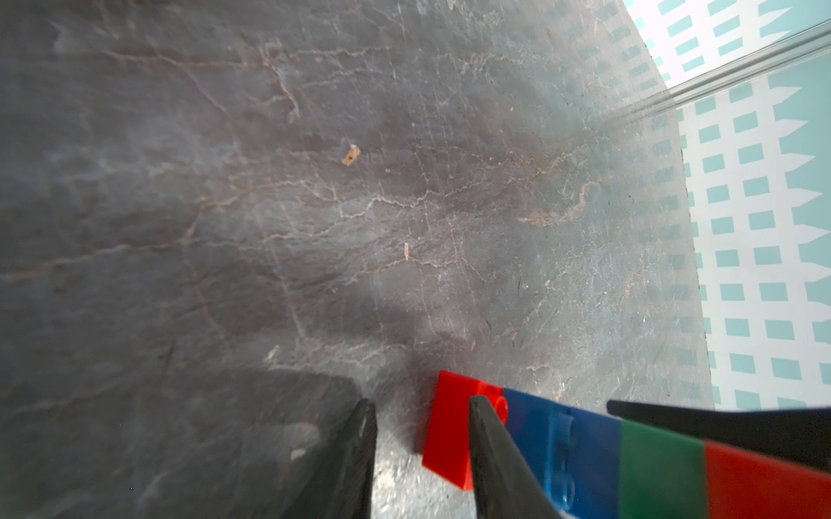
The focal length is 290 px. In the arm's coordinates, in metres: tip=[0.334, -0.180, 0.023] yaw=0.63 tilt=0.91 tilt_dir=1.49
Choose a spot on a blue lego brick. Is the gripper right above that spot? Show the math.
Blue lego brick: pixel (595, 451)
Spot straight below the gripper: (394, 407)
Gap right in the picture: about 0.041 m
Gap up in the picture: about -0.009 m
Picture right, in the arm's axes = (cos(yaw), sin(yaw)) = (cos(0.63), sin(0.63)) = (0.808, 0.589)
Picture up, in the arm's axes = (-sin(yaw), cos(yaw)) = (-0.589, 0.808)
Move = gap right * picture right + gap up * picture up = 0.041 * (0.808, 0.589) + (-0.009) * (-0.589, 0.808) = (0.038, 0.017) m
New position = tip + move = (0.334, -0.180) + (0.038, 0.017) = (0.372, -0.163) m
Length of the move = sqrt(0.038^2 + 0.017^2) = 0.042 m
Lined up (within 0.02 m)? 0.042 >= 0.02, so no
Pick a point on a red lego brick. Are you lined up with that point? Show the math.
Red lego brick: pixel (446, 458)
Spot straight below the gripper: (394, 407)
Gap right in the picture: about 0.016 m
Gap up in the picture: about -0.018 m
Picture right, in the arm's axes = (cos(yaw), sin(yaw)) = (cos(0.63), sin(0.63)) = (0.808, 0.589)
Picture up, in the arm's axes = (-sin(yaw), cos(yaw)) = (-0.589, 0.808)
Move = gap right * picture right + gap up * picture up = 0.016 * (0.808, 0.589) + (-0.018) * (-0.589, 0.808) = (0.024, -0.005) m
New position = tip + move = (0.334, -0.180) + (0.024, -0.005) = (0.358, -0.185) m
Length of the move = sqrt(0.024^2 + (-0.005)^2) = 0.025 m
Lined up (within 0.02 m)? 0.025 >= 0.02, so no
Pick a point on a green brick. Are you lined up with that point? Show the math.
Green brick: pixel (662, 491)
Spot straight below the gripper: (394, 407)
Gap right in the picture: about 0.039 m
Gap up in the picture: about -0.012 m
Picture right, in the arm's axes = (cos(yaw), sin(yaw)) = (cos(0.63), sin(0.63)) = (0.808, 0.589)
Picture up, in the arm's axes = (-sin(yaw), cos(yaw)) = (-0.589, 0.808)
Move = gap right * picture right + gap up * picture up = 0.039 * (0.808, 0.589) + (-0.012) * (-0.589, 0.808) = (0.039, 0.013) m
New position = tip + move = (0.334, -0.180) + (0.039, 0.013) = (0.373, -0.167) m
Length of the move = sqrt(0.039^2 + 0.013^2) = 0.041 m
Lined up (within 0.02 m)? 0.041 >= 0.02, so no
